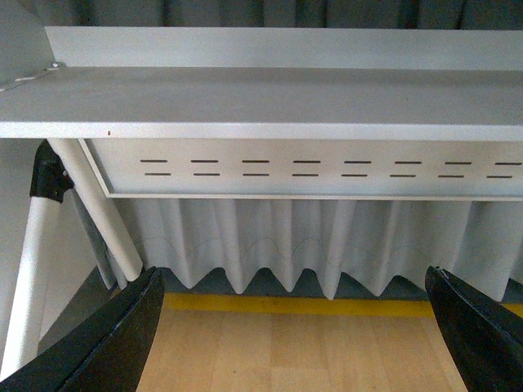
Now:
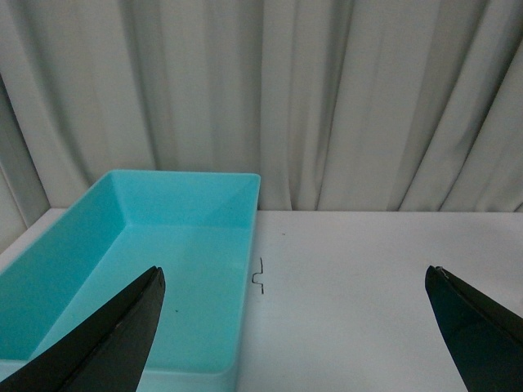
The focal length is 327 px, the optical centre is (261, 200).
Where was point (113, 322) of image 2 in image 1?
on the gripper
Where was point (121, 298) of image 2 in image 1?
on the gripper
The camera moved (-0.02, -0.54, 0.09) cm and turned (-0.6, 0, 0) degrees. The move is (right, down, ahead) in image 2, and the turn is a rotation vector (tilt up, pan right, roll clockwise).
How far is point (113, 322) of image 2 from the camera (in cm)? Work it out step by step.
Match in image 1: it moves with the camera, so can't triangulate
Estimated depth ≈ 7.3 cm
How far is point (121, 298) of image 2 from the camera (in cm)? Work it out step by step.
Match in image 1: it moves with the camera, so can't triangulate
Estimated depth ≈ 8.2 cm
